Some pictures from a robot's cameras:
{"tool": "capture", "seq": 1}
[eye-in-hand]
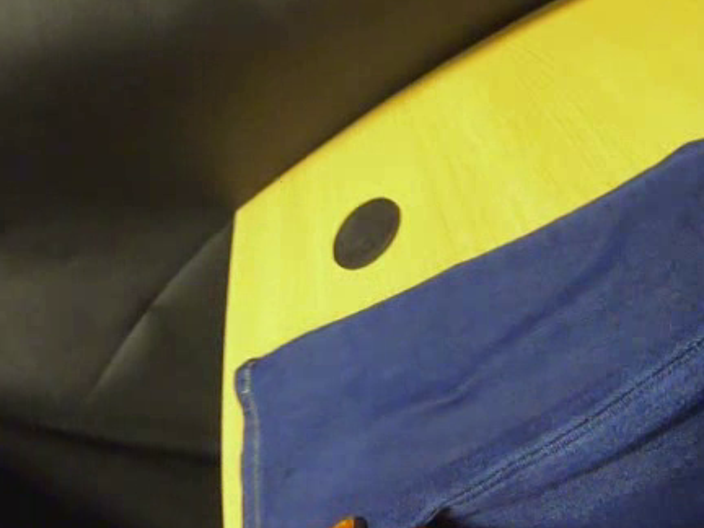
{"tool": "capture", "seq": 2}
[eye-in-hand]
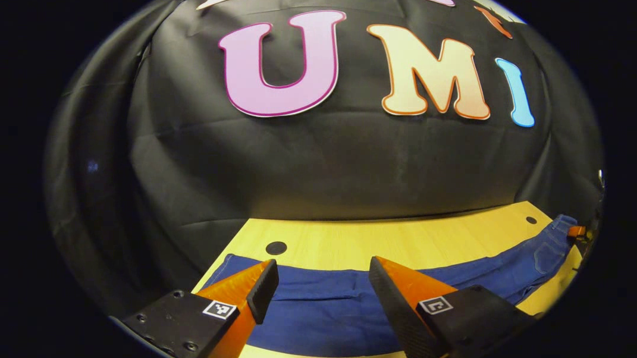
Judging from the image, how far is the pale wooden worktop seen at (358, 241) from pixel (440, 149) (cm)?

33.5 centimetres

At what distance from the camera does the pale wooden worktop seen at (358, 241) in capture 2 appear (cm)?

43.2 centimetres

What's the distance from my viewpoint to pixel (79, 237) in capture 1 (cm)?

47.3 centimetres

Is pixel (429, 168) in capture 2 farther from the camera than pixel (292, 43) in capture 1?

yes

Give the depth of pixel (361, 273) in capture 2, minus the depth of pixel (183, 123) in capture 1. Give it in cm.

-9.1 centimetres

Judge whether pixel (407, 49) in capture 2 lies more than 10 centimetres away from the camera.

yes

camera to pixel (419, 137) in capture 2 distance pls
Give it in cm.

40.0 centimetres

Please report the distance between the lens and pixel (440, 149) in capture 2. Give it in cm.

40.7 centimetres

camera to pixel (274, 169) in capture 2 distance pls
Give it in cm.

45.9 centimetres

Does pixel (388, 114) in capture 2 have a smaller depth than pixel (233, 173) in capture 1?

yes

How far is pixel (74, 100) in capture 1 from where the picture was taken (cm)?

36.1 centimetres

